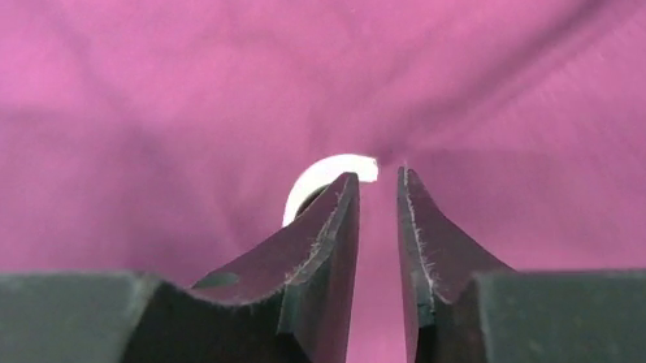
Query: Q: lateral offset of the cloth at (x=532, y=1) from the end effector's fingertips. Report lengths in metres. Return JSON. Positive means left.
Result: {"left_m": -0.061}
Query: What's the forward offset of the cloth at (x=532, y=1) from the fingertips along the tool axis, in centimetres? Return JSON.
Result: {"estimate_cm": 8.6}
